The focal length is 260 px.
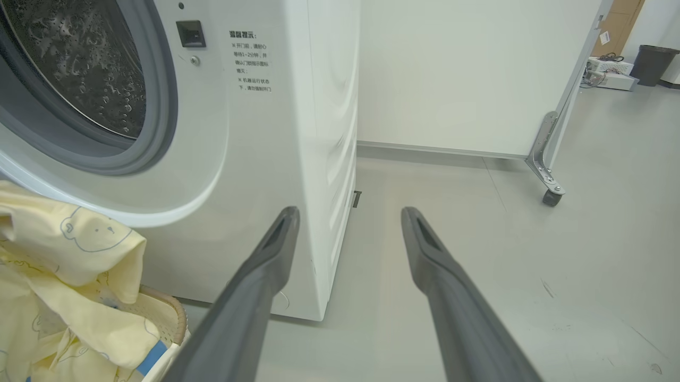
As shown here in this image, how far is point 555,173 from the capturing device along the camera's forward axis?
0.89 m

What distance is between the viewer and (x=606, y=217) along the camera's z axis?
2.327 ft

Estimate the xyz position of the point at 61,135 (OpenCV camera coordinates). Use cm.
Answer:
(-38.1, -10.1, 34.3)

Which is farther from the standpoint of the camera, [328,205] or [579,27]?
[579,27]

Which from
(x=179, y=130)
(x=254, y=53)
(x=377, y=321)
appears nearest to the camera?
(x=254, y=53)

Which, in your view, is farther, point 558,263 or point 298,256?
point 558,263

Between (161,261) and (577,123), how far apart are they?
5.954 ft

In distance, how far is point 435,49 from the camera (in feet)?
2.29

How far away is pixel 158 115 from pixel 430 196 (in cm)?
71.3

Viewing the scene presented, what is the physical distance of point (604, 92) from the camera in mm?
1774

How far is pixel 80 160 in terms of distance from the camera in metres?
0.33

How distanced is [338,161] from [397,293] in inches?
11.68

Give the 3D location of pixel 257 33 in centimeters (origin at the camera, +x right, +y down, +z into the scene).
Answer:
(-6.2, -13.5, 19.8)

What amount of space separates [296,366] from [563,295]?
551 millimetres

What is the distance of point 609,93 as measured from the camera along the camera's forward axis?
175.1 cm

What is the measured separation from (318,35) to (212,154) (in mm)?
168

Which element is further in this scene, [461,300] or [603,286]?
[603,286]

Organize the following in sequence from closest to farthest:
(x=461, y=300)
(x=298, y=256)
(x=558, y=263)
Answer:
1. (x=461, y=300)
2. (x=298, y=256)
3. (x=558, y=263)

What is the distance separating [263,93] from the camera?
22.6 cm

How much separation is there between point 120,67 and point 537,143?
1.13 metres

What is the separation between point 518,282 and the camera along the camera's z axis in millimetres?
549

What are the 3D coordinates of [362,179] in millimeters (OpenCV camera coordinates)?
(80, -104, 882)

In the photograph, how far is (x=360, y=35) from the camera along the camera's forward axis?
2.335 feet
